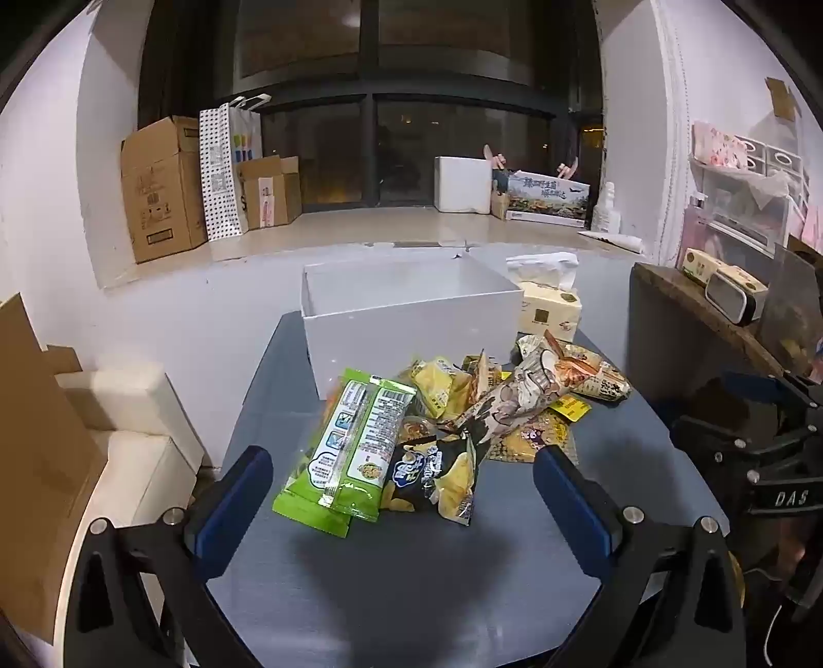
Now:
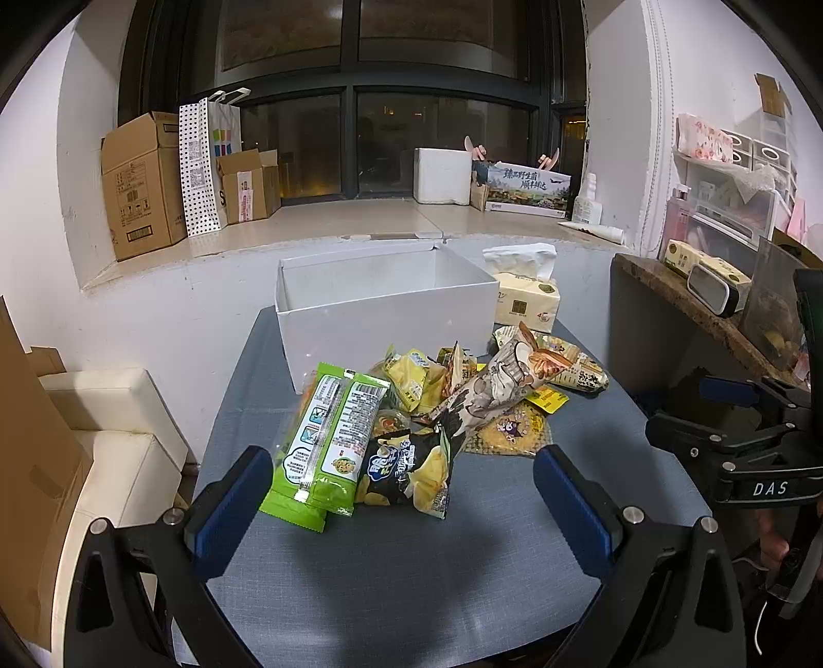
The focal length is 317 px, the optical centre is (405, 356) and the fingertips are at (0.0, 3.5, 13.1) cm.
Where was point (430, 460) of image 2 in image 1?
[457, 466]
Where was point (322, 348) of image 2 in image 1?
[347, 353]
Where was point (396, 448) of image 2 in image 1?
[423, 455]
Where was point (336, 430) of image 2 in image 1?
[362, 436]
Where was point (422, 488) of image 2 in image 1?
[447, 495]
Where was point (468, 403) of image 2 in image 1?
[495, 410]
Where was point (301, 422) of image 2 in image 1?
[327, 427]
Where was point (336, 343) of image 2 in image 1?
[362, 349]
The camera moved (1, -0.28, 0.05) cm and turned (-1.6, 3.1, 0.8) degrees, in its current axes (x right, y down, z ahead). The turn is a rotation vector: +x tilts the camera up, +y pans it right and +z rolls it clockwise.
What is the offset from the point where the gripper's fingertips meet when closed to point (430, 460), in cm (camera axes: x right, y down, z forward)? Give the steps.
Same point in image 1: (457, 466)
Lens distortion: too large to triangulate
Estimated depth ≈ 26.0 cm
Right of the camera ≈ 2.1 cm
Down from the camera ≈ 8.9 cm
Offset = (right, down, depth) − fingertips = (2.1, 8.9, 26.0) − (0.0, 3.5, 13.1) = (2.1, 5.4, 12.9) cm
Would closing now pinch that exact spot? no
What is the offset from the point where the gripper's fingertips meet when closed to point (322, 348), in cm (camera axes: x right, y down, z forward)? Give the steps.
Same point in image 1: (347, 353)
Lens distortion: small
Without the rotation = (347, 353) rotated by (1.6, -3.1, -0.8) degrees = (329, 345)
Disparity in x = 329 − 322 = 7 px, too small to triangulate
Estimated depth ≈ 36.2 cm
Right of the camera ≈ -9.8 cm
Down from the camera ≈ -0.9 cm
Offset = (right, down, depth) − fingertips = (-9.8, -0.9, 36.2) − (0.0, 3.5, 13.1) = (-9.8, -4.4, 23.1) cm
Would closing now pinch that exact spot? no
